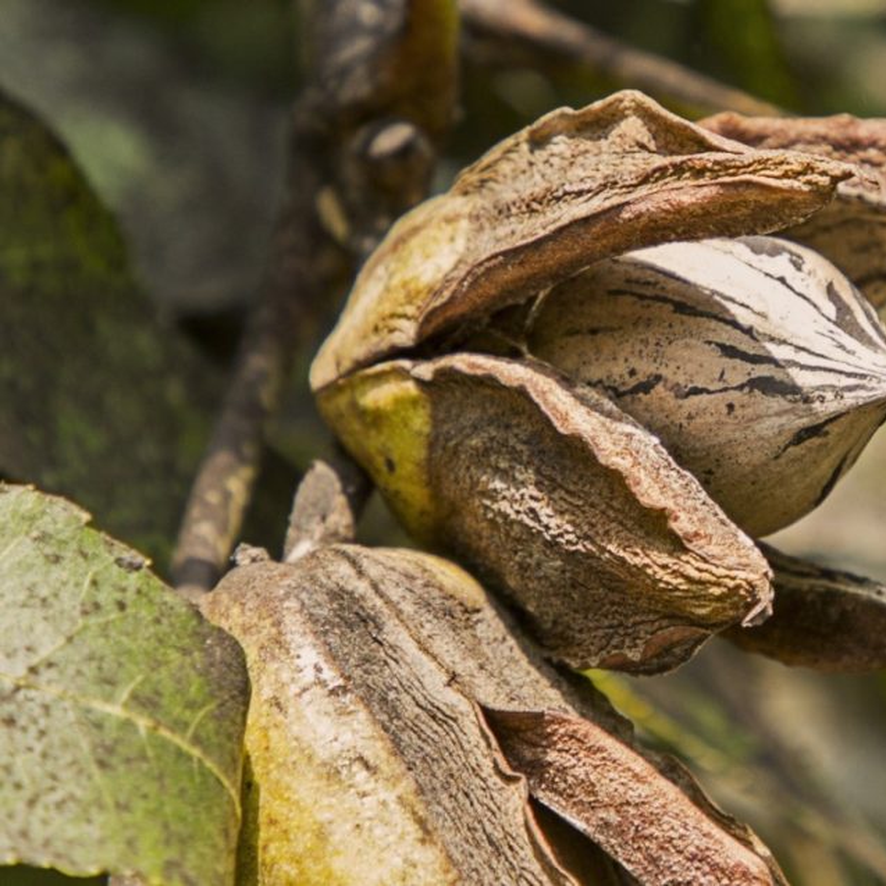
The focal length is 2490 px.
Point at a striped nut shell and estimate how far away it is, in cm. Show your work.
Pixel: (733, 365)
Endpoints: (554, 288), (879, 424)
Apparent span = √((879 − 554)² + (424 − 288)²) = 352 px
True span ≈ 2.7 cm
Depth = focal length × true span ÷ apparent span = 2490 × 2.7 ÷ 352 = 19.1 cm
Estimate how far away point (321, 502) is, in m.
0.20
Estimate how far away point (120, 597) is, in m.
0.18
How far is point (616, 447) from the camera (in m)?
0.18
